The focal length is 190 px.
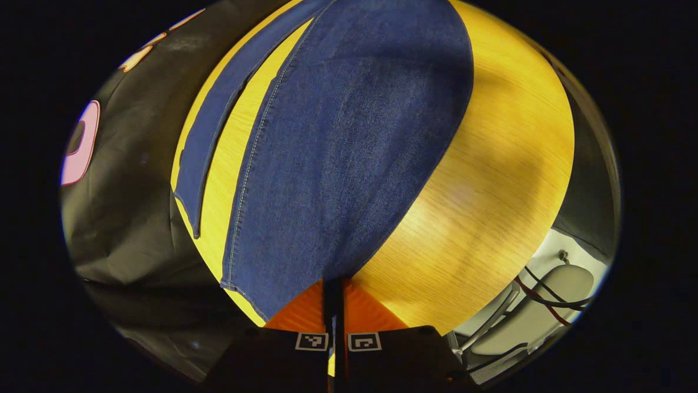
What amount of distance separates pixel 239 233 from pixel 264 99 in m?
0.174

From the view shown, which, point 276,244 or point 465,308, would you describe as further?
point 276,244

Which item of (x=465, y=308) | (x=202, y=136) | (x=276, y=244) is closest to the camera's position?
(x=465, y=308)

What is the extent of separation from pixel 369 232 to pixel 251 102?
0.748 feet

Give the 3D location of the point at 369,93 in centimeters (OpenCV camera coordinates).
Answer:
(1.6, -8.6, 11.9)

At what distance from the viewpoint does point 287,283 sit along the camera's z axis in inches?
6.02

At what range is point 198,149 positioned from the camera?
0.839 ft

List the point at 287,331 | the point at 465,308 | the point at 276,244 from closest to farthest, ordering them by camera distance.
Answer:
the point at 287,331 < the point at 465,308 < the point at 276,244

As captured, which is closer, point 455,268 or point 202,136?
point 455,268

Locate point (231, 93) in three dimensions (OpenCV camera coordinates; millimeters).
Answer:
(-184, -193, 218)

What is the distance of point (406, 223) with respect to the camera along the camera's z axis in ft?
0.376

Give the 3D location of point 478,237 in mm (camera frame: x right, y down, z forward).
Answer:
(79, 27, 93)

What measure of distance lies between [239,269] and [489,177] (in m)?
0.262

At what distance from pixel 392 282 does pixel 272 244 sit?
0.113 metres

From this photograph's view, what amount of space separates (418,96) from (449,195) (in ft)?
0.250

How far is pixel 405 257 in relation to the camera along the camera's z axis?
0.372 ft

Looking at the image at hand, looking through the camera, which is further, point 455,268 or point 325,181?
point 325,181

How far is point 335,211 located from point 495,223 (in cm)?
10.8

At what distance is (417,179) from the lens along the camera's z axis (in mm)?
112

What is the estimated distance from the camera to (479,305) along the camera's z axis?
0.284 ft

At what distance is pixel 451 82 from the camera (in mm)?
93

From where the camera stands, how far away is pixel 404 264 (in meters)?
0.114

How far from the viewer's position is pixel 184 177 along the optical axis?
0.944 feet
